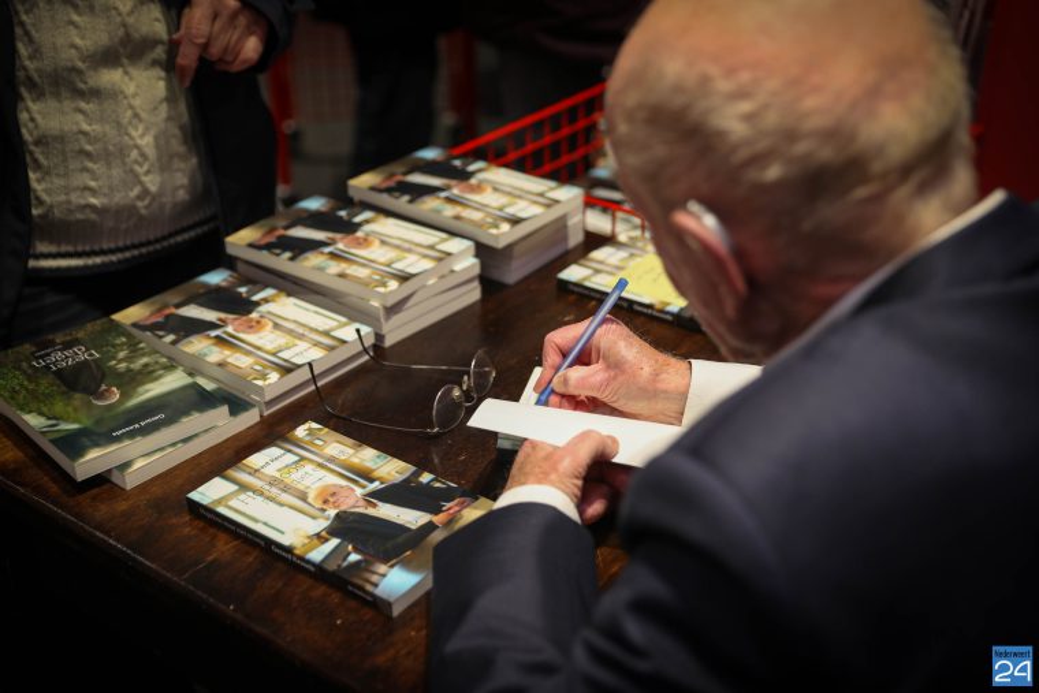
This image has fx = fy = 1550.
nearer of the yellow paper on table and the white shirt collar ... the white shirt collar
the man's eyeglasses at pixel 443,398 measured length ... 0.14 m
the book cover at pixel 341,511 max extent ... 0.18 m
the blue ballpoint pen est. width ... 0.01 m
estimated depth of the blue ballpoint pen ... 1.23 m
